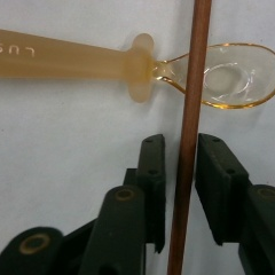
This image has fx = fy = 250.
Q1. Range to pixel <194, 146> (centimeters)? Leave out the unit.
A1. 8.7

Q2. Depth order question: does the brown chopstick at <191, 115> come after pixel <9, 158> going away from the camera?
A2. Nope.

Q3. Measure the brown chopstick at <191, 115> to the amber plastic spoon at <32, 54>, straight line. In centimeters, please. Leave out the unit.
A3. 6.4

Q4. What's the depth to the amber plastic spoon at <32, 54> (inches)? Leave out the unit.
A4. 3.8

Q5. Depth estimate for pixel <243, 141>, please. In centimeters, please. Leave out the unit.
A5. 10.8

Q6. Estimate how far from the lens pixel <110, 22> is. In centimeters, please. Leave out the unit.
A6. 10.7

